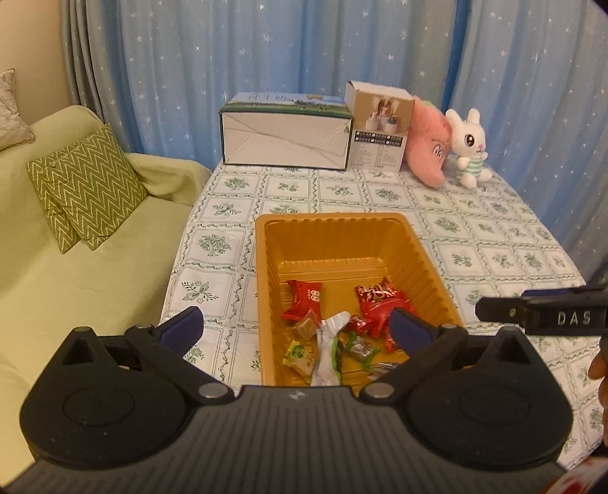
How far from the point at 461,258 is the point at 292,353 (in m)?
0.336

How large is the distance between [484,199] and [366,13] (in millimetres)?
621

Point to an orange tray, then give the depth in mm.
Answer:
(262,266), 313 mm

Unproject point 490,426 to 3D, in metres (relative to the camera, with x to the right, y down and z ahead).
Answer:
(0.041, 0.039, 0.039)

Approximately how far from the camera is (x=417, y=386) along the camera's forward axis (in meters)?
0.062

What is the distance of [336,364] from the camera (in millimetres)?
263

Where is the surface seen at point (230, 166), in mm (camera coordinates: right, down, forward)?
(-147, -163, 601)

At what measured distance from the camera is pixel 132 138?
43.86 inches

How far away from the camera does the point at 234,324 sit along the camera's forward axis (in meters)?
0.326

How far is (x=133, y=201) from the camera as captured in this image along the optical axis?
1.006 metres

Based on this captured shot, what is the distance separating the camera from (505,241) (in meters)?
0.468

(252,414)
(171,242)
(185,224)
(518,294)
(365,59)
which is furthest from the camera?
(185,224)

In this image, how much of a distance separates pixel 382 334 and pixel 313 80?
0.828m

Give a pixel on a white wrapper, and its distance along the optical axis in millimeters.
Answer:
(326, 350), 281 millimeters

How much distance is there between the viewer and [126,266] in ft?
2.662

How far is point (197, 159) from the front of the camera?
1.135 m

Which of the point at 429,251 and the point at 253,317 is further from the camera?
the point at 429,251

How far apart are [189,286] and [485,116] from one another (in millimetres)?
911

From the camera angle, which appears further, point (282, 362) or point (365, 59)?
point (365, 59)
